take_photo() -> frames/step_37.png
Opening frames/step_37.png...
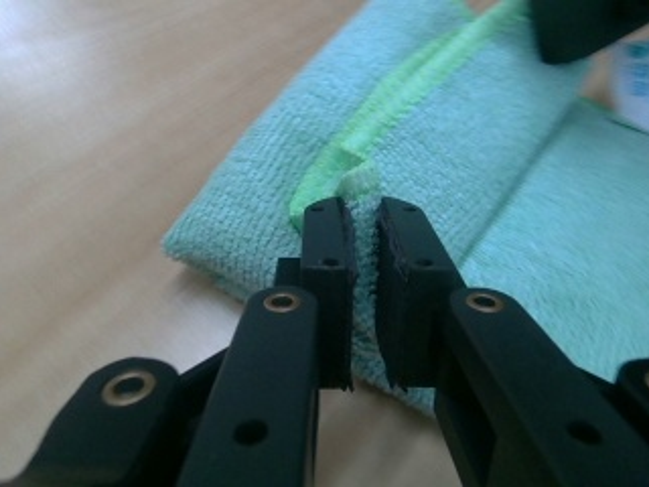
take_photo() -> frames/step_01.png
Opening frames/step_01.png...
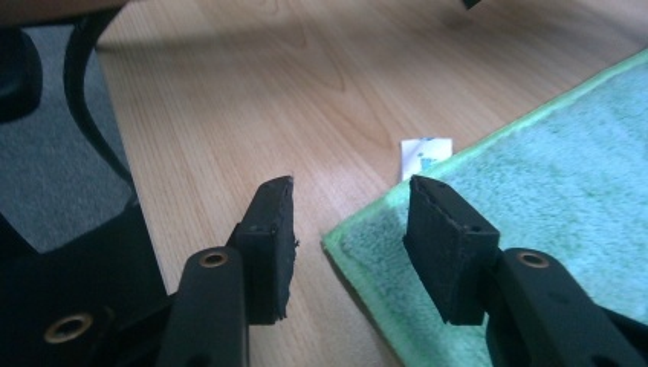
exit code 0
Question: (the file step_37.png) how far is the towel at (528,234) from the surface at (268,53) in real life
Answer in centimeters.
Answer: It comes to 11.5 cm.

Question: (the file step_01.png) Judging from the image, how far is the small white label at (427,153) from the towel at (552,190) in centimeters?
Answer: Somewhere around 5.0 cm.

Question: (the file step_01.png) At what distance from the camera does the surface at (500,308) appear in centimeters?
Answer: About 6.4 cm.

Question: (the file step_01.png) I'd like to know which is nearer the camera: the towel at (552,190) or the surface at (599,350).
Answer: Closer: the surface at (599,350)

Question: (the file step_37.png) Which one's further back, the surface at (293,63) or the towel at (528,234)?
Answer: The surface at (293,63) is the farther one.

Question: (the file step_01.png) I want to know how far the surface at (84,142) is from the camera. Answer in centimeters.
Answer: I'd estimate 98.8 cm.

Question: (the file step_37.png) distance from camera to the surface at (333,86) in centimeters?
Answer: It's about 11.8 cm away.

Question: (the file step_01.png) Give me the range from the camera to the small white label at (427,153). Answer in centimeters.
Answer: I'd estimate 14.0 cm.

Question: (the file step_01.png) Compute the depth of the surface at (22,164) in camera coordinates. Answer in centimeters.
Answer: Roughly 94.8 cm.

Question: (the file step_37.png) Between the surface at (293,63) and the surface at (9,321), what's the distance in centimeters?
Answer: I'd say 12.4 cm.

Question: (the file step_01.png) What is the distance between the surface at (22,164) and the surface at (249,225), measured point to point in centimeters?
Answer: Approximately 122.0 cm.

